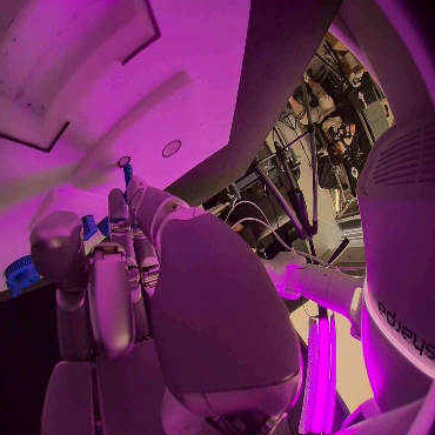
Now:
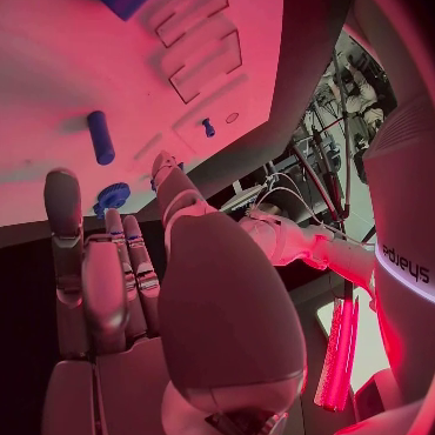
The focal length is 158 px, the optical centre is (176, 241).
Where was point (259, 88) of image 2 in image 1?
[213, 99]
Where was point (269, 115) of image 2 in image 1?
[230, 137]
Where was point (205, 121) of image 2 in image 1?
[123, 162]
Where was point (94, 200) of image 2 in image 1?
[5, 276]
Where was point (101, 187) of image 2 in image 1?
[5, 265]
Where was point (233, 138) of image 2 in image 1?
[181, 172]
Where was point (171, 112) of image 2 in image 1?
[54, 161]
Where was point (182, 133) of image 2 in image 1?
[91, 185]
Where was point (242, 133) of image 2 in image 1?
[194, 164]
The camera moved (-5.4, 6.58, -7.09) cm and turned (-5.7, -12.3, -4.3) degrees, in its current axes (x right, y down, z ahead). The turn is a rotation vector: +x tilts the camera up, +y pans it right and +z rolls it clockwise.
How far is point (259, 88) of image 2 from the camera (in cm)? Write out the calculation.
In image 1: (213, 99)
Lens distortion: too large to triangulate
Depth ≈ 17.1 cm
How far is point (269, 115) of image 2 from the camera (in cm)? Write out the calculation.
In image 1: (230, 137)
Lens distortion: too large to triangulate
Depth ≈ 25.4 cm
